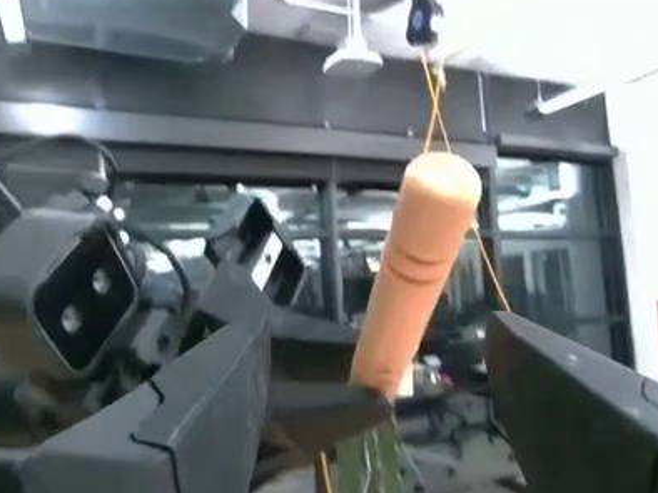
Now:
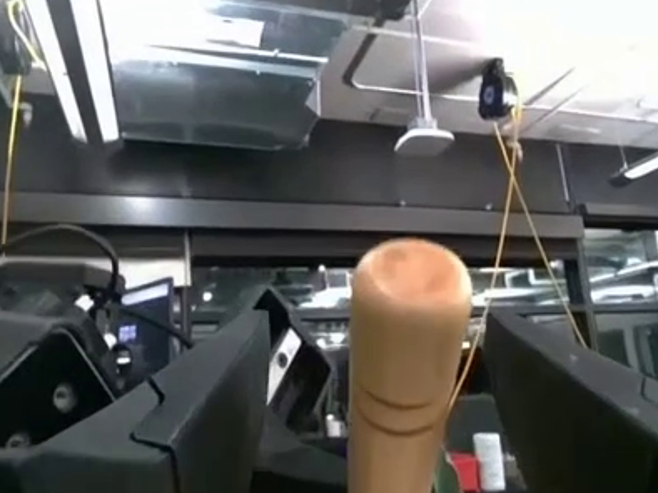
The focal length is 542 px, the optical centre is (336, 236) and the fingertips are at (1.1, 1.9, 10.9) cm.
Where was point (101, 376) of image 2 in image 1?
[127, 268]
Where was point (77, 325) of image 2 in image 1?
[109, 221]
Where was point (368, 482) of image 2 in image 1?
[383, 325]
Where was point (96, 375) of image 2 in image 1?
[124, 266]
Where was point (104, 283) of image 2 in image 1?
[102, 187]
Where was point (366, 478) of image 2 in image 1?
[382, 322]
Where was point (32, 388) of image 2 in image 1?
[77, 274]
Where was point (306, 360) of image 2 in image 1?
[285, 261]
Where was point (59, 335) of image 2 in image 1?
[99, 229]
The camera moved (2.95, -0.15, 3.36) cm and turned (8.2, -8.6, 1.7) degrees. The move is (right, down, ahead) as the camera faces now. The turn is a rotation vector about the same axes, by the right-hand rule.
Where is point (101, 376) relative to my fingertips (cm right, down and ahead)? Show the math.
Match in image 1: (127, 268)
Lens distortion: small
Corrected for the turn = (127, 268) rotated by (-8.2, 8.6, -1.7) degrees = (215, 349)
Shift in x = 215 - 101 = 114 px
Pixels from centre = 215 - 336 = -121 px
Depth = (focal length * move right - pixels from centre * move ahead) / shift = (542 * 2.95 - (-121) * 3.36) / 114 = (1598.9 - (-406.56)) / 114 = 2005.46 / 114 = 17.6 cm
Right of the camera = (x - centre x) * depth / focal length = (101 - 336) * 17.6 / 542 = -7.6 cm
Down from the camera = (y - centre y) * depth / focal length = (376 - 236) * 17.6 / 542 = 4.5 cm
From the fingertips = (right, down, depth) - fingertips = (-7.6, 4.5, 17.6) - (1.1, 1.9, 10.9) = (-8.7, 2.6, 6.7) cm
Would the fingertips close on that exact spot? no
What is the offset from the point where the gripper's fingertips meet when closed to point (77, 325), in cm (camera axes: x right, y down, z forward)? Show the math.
Match in image 1: (109, 221)
Lens distortion: small
Corrected for the turn = (109, 221) rotated by (-8.2, 8.6, -1.7) degrees = (199, 303)
Shift in x = 199 - 77 = 122 px
Pixels from centre = 199 - 336 = -137 px
Depth = (focal length * move right - pixels from centre * move ahead) / shift = (542 * 2.95 - (-137) * 3.36) / 122 = (1598.9 - (-460.32)) / 122 = 2059.22 / 122 = 16.9 cm
Right of the camera = (x - centre x) * depth / focal length = (77 - 336) * 16.9 / 542 = -8.1 cm
Down from the camera = (y - centre y) * depth / focal length = (325 - 236) * 16.9 / 542 = 2.8 cm
From the fingertips = (right, down, depth) - fingertips = (-8.1, 2.8, 16.9) - (1.1, 1.9, 10.9) = (-9.2, 0.9, 6.0) cm
Would the fingertips close on that exact spot? no
